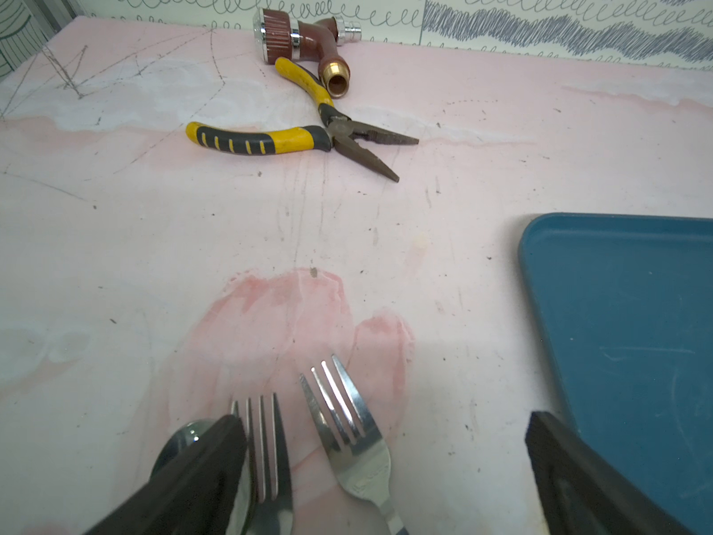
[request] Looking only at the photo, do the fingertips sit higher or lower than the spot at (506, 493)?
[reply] Higher.
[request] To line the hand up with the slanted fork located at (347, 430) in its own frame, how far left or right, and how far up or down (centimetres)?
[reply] 1.7cm to the left / 3.3cm down.
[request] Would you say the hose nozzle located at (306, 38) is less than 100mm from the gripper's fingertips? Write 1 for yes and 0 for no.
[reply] 0
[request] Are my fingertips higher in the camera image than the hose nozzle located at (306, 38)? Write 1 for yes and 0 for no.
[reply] 0.
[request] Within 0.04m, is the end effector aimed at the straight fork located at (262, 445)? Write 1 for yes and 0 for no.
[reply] 0
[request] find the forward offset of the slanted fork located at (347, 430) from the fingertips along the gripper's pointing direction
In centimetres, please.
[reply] 2.4cm.
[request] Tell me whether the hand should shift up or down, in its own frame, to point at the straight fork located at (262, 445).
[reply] Down.
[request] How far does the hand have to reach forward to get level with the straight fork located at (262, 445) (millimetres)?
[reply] 17mm.
